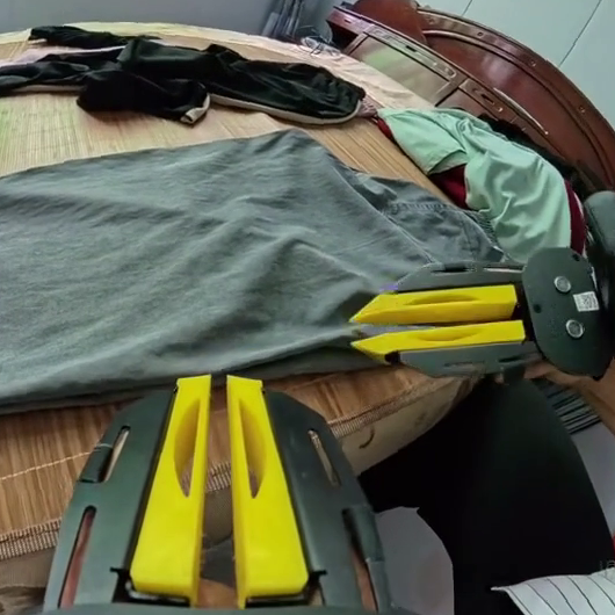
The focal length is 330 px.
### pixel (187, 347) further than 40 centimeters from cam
No

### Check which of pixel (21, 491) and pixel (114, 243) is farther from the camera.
I'd go with pixel (114, 243).

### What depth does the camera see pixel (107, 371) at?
Estimated at 18.9 centimeters.

